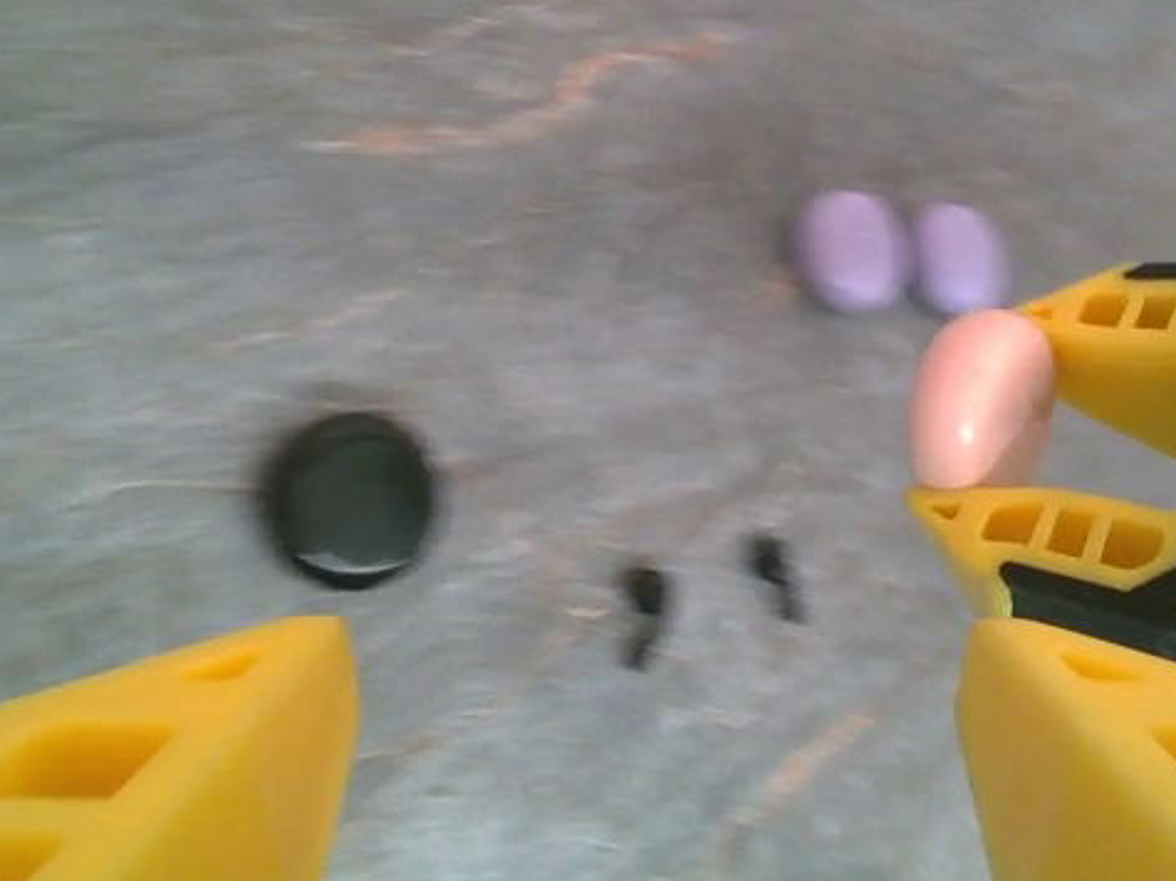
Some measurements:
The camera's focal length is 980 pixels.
the black case breadth:
1.8 in
